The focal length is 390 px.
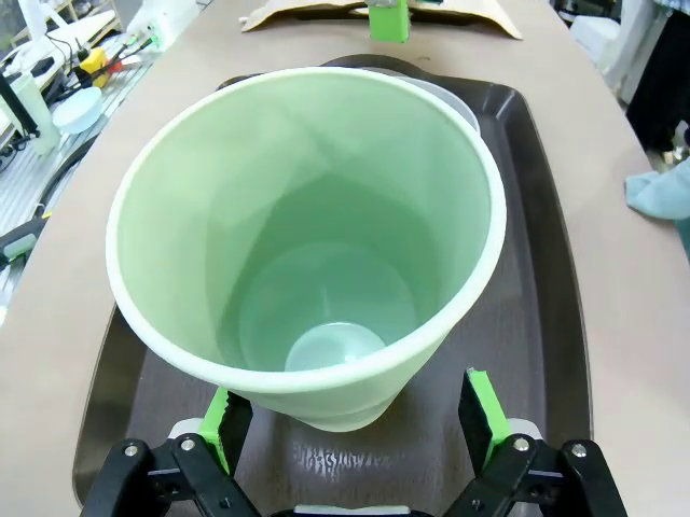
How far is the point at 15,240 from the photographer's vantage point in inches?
16.61

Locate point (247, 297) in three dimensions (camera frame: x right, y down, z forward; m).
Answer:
(-0.039, 0.012, 0.144)

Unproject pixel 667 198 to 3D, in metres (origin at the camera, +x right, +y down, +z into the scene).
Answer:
(0.274, -0.059, 0.254)

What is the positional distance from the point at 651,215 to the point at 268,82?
336 millimetres

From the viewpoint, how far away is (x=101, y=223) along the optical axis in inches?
11.56

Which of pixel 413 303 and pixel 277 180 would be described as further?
pixel 413 303

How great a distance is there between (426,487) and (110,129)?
1.484 feet

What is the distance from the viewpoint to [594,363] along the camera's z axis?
0.706 feet

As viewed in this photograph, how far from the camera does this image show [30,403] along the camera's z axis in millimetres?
212

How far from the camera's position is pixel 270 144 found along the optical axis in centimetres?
11.8

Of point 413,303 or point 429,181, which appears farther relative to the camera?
point 413,303

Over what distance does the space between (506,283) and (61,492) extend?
336mm

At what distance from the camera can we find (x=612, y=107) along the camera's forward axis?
354 mm

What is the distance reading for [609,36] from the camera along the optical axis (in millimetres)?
1652

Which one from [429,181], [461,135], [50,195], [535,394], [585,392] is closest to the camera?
[461,135]

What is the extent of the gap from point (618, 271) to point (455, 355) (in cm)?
15.2

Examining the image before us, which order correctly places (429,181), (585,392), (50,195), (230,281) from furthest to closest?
(50,195)
(585,392)
(230,281)
(429,181)

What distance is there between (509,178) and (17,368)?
1.410ft

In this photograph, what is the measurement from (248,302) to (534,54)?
474 millimetres

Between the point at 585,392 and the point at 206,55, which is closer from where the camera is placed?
the point at 585,392

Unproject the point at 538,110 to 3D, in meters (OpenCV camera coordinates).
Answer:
(0.192, -0.160, 0.345)

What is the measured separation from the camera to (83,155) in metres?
0.56

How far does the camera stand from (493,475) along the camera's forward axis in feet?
0.26
